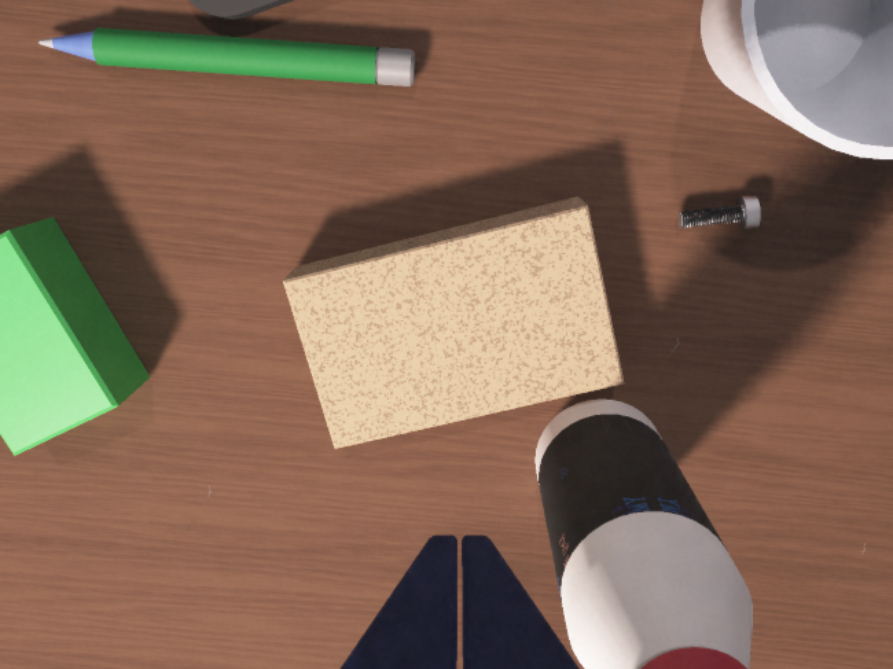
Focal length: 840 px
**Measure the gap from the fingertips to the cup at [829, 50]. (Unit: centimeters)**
That's about 21.5 cm.

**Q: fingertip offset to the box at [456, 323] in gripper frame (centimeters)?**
Approximately 0.1 cm to the left, 0.0 cm up and 13.6 cm forward.

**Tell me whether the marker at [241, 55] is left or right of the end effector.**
Pretty sure it's left.

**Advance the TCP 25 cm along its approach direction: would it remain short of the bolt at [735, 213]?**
nope

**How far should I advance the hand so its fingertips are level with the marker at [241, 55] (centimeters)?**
Looks like 15.2 cm.

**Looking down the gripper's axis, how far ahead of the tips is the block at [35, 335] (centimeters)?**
Around 13.0 cm to go.

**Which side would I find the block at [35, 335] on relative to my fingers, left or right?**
My answer: left.

